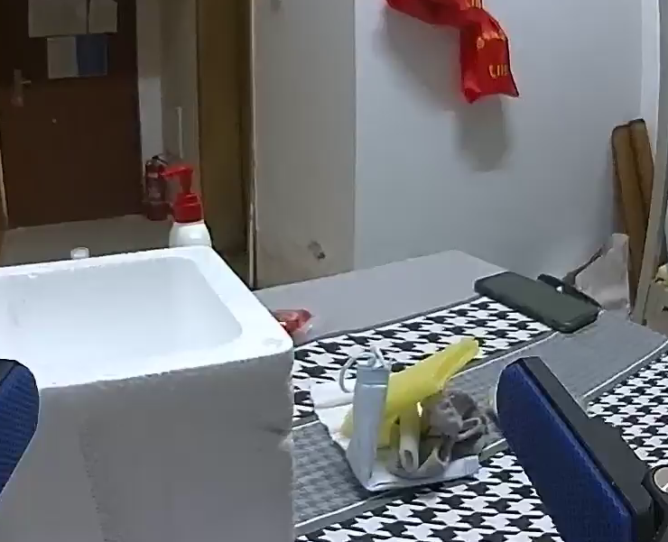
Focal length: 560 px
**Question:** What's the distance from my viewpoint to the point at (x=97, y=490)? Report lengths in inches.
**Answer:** about 9.2 inches

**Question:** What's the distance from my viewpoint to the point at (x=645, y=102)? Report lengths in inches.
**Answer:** about 89.0 inches

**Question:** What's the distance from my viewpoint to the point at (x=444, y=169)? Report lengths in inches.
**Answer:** about 69.7 inches

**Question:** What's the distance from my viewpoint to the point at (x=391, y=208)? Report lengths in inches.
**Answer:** about 67.5 inches

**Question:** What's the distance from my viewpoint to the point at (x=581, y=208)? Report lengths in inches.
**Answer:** about 86.9 inches

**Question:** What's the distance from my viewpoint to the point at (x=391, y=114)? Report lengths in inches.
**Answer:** about 63.4 inches

